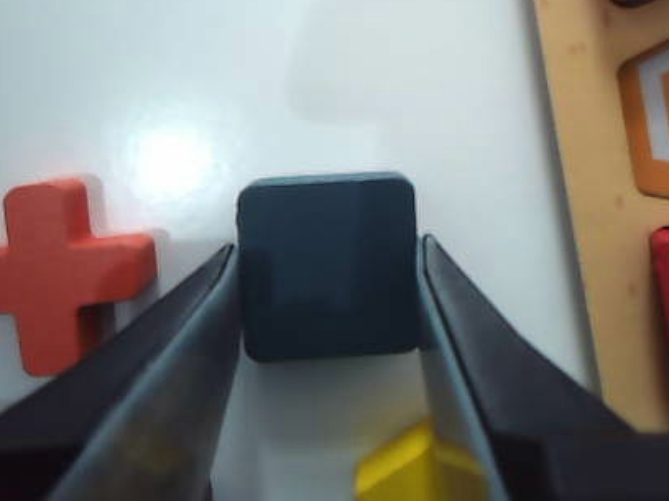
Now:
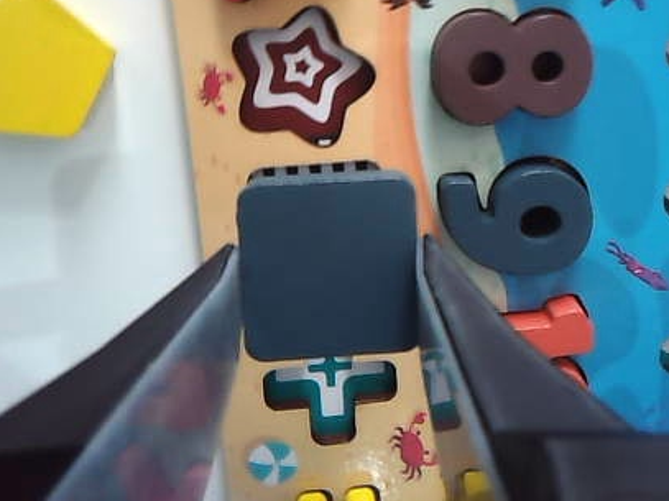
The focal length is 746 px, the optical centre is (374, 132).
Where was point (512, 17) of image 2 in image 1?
out of view
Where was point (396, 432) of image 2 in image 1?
out of view
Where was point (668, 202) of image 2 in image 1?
out of view
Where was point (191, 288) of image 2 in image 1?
on the gripper
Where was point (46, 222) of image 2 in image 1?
out of view
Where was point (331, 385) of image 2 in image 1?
out of view
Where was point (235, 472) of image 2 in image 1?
out of view
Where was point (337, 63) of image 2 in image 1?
out of view
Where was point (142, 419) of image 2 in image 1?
on the gripper
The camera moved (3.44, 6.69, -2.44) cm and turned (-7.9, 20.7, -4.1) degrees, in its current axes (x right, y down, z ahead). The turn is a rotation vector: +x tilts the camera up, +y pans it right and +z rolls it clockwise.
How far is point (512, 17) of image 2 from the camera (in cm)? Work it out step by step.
Same point in image 1: out of view, so can't triangulate
Estimated depth: about 18.4 cm
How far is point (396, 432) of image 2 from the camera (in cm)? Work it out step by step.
Same point in image 1: out of view, so can't triangulate
Estimated depth: about 20.5 cm
